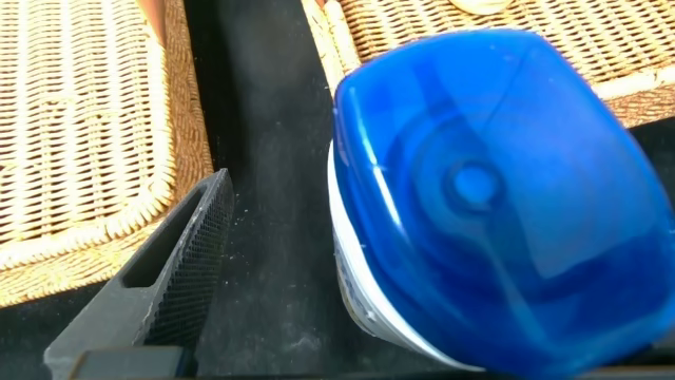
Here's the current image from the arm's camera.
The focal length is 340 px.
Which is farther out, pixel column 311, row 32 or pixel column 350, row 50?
pixel column 311, row 32
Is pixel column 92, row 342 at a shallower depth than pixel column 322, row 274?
yes
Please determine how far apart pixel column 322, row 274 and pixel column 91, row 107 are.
19.3 centimeters
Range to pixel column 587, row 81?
22.9 centimeters
